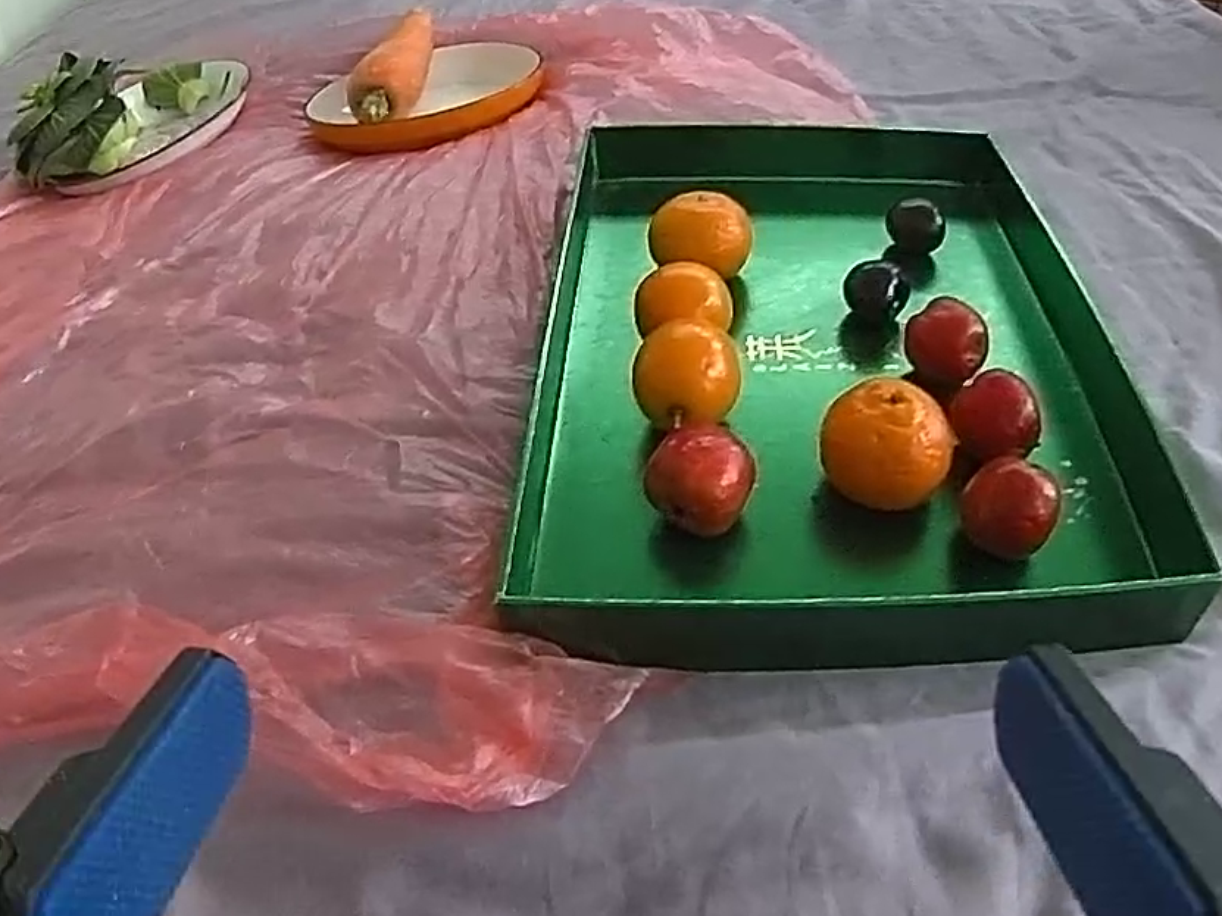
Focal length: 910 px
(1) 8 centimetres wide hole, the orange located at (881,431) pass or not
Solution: Yes.
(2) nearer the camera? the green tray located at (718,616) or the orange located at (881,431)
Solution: The green tray.
